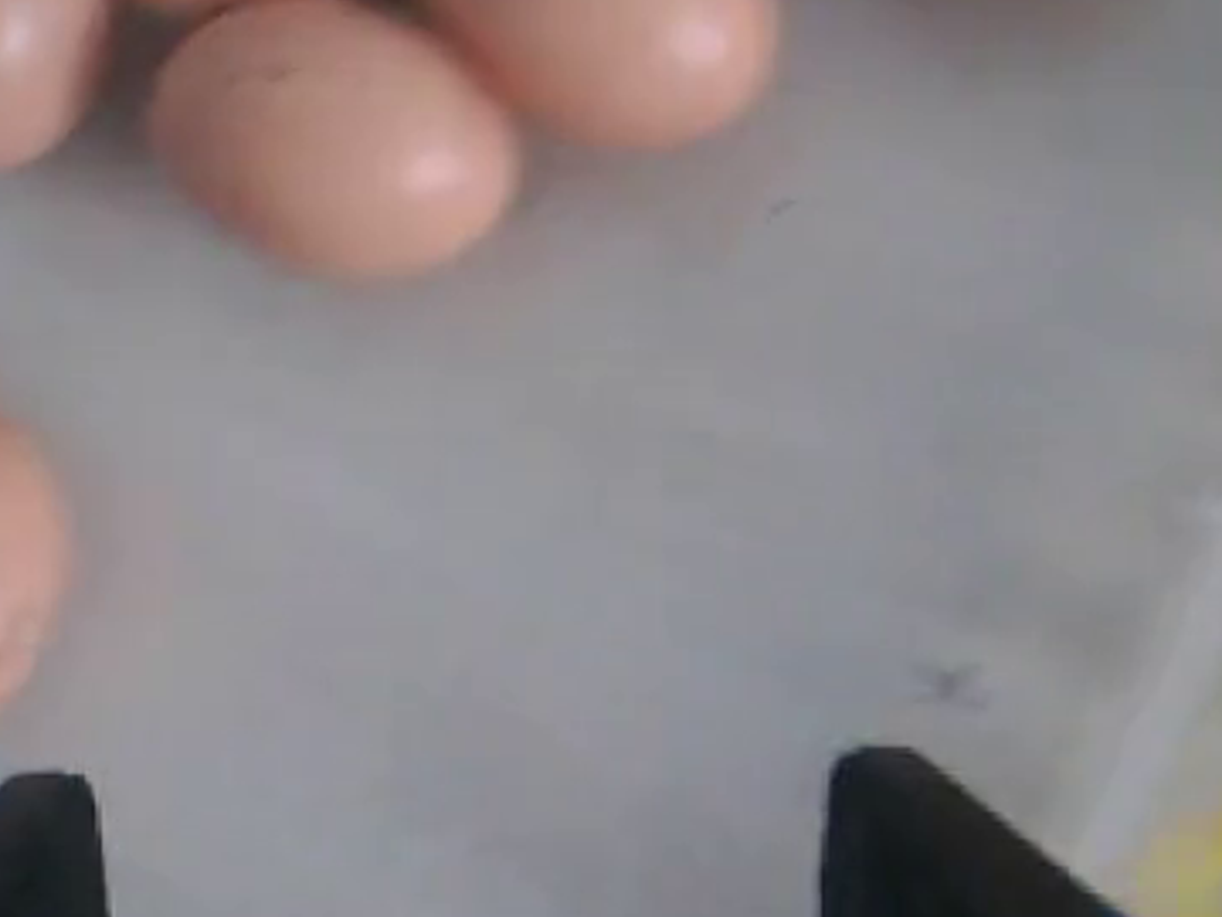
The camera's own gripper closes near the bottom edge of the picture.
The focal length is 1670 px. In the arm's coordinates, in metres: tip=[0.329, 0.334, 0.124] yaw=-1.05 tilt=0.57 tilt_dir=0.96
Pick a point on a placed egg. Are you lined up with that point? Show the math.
Placed egg: pixel (313, 120)
Going straight down, the gripper lands at: (671, 781)
Error right in the image ~ -0.048 m
Error up in the image ~ 0.095 m
Image right, in the arm's axes = (cos(yaw), sin(yaw)) = (cos(-1.05), sin(-1.05)) = (0.498, -0.867)
Image up, in the arm's axes = (-sin(yaw), cos(yaw)) = (0.867, 0.498)
Move = error right * image right + error up * image up = -0.048 * (0.498, -0.867) + 0.095 * (0.867, 0.498) = (0.058, 0.089) m
Target = tip + move = (0.329, 0.334) + (0.058, 0.089) = (0.387, 0.423) m
Distance to move = sqrt(0.058**2 + 0.089**2) = 0.106 m
Lined up (within 0.02 m)? 0.106 >= 0.02, so no
